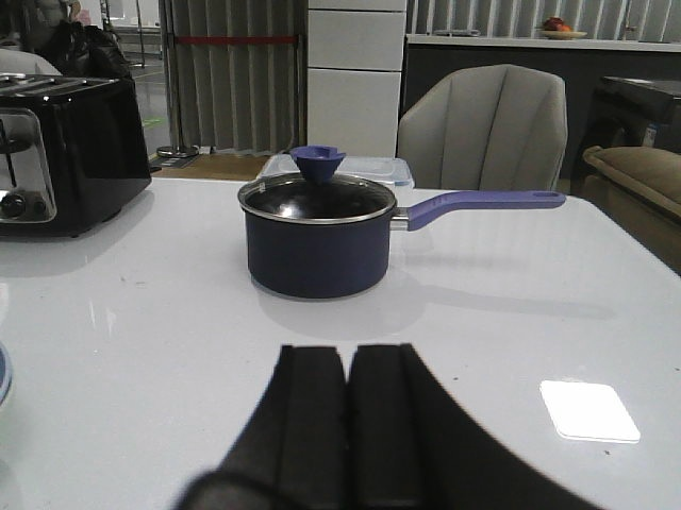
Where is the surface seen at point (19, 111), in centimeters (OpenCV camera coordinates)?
(-35.5, -14.7, 59.1)

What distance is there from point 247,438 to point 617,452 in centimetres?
36.6

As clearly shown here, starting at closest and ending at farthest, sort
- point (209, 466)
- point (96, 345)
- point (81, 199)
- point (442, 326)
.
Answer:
point (209, 466)
point (96, 345)
point (442, 326)
point (81, 199)

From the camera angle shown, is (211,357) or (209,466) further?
(211,357)

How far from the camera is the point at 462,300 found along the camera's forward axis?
557 mm

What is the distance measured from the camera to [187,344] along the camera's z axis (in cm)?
46.6

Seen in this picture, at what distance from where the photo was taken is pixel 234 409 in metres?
0.390

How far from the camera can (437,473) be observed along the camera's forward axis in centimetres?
7.7

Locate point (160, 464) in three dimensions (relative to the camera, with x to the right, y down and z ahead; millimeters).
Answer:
(-114, 143, 340)

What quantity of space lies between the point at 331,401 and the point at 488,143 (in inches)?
62.71

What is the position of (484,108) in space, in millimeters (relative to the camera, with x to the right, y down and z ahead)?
(441, -400, 1573)

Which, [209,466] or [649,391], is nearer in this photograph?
[209,466]

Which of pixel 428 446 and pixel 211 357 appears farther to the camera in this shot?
pixel 211 357

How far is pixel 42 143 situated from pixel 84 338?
0.265m

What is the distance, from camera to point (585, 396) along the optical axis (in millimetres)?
417

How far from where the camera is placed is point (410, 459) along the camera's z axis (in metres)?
0.083

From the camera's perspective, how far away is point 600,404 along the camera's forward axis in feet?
1.344

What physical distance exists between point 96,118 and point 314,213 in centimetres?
34.8

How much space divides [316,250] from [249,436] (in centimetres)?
43.2

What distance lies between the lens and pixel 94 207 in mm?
676

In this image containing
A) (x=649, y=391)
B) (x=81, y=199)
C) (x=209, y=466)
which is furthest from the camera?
(x=81, y=199)

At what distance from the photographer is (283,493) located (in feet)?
0.235

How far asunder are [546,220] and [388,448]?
77.8cm
